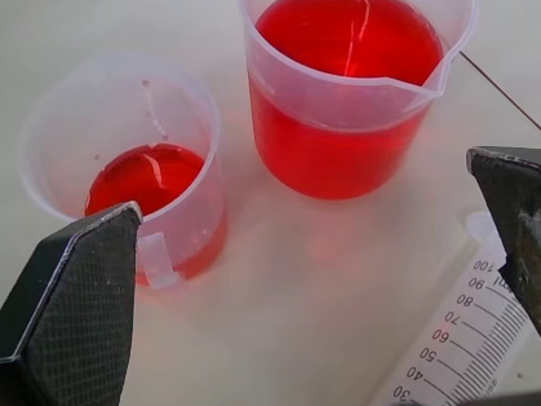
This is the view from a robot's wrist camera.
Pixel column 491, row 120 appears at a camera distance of 0.292 metres.
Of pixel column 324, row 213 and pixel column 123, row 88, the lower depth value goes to pixel column 123, row 88.
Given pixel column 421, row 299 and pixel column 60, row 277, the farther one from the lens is pixel column 421, row 299.
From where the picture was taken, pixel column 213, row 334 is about 0.234 metres away.
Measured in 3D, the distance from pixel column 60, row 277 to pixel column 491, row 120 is 0.277 metres.
